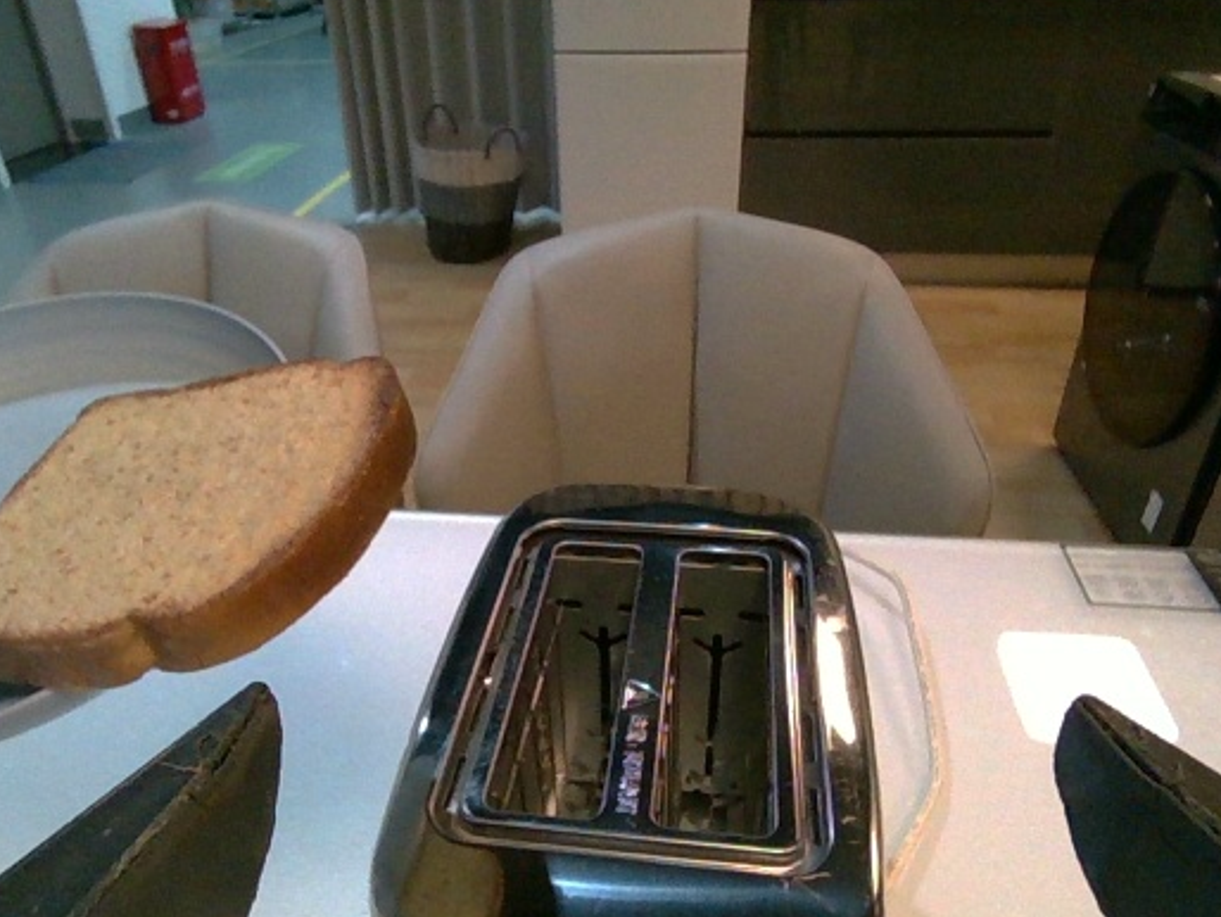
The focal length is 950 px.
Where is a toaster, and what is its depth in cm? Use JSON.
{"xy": [640, 880], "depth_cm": 26.9}
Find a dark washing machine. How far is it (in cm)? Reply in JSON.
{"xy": [1210, 291], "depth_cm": 168.2}
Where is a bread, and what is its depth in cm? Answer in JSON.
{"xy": [136, 540], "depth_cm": 23.8}
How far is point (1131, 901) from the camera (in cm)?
8.8
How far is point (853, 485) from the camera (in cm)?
86.6
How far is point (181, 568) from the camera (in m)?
0.22
